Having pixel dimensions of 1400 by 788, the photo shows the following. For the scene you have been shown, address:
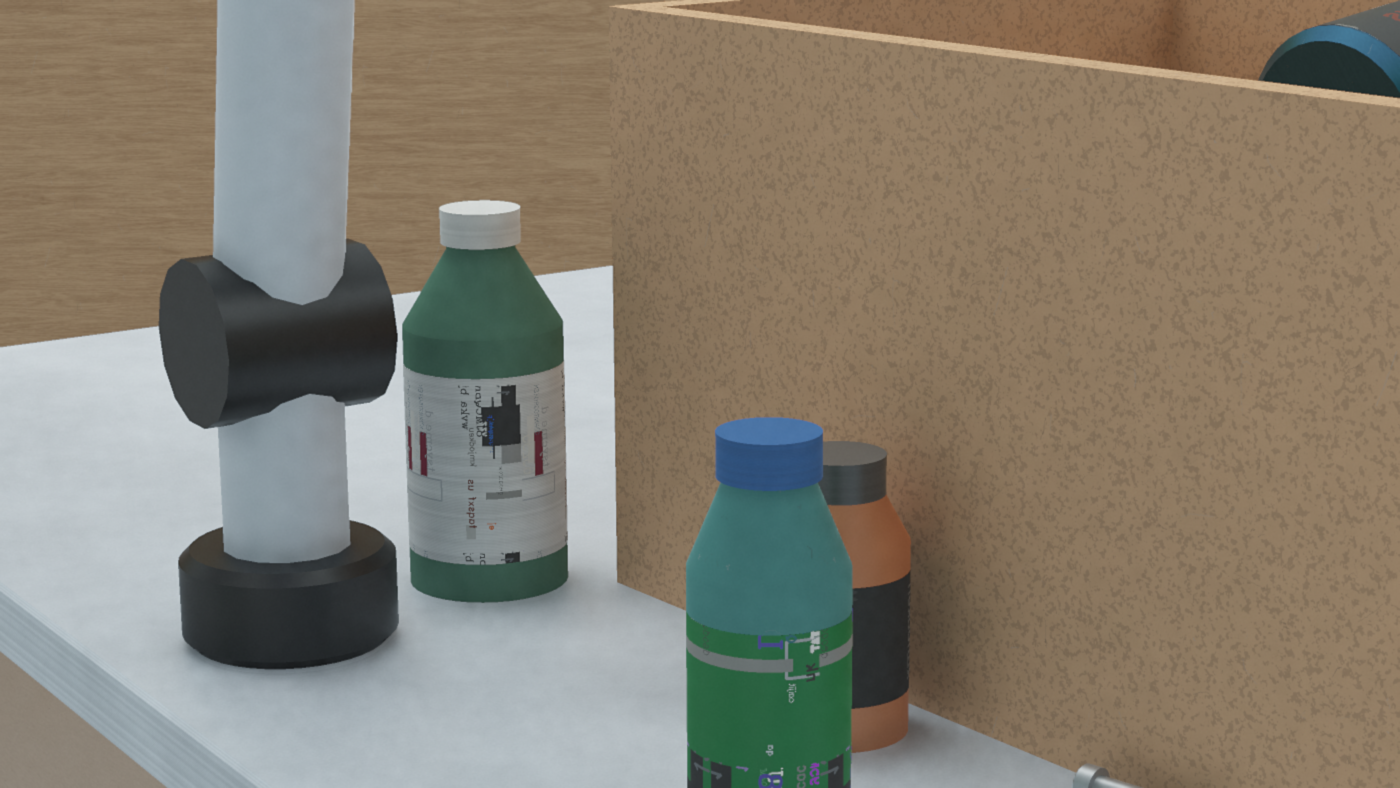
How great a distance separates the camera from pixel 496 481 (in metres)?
0.972

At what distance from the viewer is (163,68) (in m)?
3.944

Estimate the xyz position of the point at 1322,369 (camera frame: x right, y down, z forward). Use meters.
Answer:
(0.170, -0.007, 0.716)

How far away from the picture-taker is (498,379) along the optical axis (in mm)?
963

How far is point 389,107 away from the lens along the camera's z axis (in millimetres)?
3953

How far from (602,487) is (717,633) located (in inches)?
16.36

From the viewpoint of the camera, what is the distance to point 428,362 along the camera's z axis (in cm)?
96.7

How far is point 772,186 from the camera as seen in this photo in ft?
2.932

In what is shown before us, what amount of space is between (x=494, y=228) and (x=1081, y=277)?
265mm

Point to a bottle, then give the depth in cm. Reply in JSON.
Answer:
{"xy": [485, 418], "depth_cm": 96.6}

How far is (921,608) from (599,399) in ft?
1.451

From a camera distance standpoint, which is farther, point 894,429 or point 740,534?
point 894,429

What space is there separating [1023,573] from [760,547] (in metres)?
0.138

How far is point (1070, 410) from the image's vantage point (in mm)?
796

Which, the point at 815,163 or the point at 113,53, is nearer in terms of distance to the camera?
the point at 815,163

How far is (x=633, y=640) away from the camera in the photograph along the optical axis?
3.088 feet

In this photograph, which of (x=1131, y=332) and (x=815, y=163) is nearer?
(x=1131, y=332)

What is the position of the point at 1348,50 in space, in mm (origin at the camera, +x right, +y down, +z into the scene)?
(201, -107, 813)
